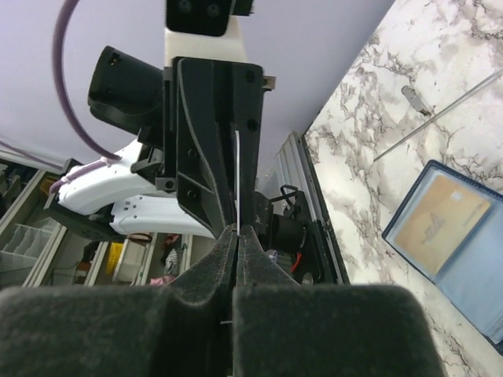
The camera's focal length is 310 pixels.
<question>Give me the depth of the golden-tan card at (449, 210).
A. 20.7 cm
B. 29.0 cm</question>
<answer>B</answer>
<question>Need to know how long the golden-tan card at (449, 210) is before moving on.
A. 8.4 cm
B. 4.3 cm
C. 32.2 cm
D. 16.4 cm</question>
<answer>A</answer>
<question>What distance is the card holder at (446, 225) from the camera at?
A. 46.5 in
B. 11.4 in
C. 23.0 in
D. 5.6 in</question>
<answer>B</answer>
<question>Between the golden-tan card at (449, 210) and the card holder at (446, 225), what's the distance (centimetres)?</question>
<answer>1.5 cm</answer>
